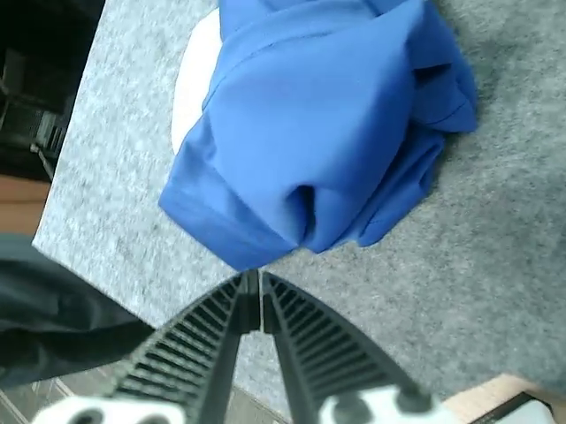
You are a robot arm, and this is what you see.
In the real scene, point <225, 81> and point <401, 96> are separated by 9 cm, point to point.
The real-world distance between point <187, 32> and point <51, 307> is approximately 55 cm.
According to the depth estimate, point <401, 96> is 15 cm from the camera.
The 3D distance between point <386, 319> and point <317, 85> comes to 15 cm.
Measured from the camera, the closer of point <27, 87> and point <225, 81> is point <225, 81>.
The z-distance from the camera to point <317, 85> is 16 cm.
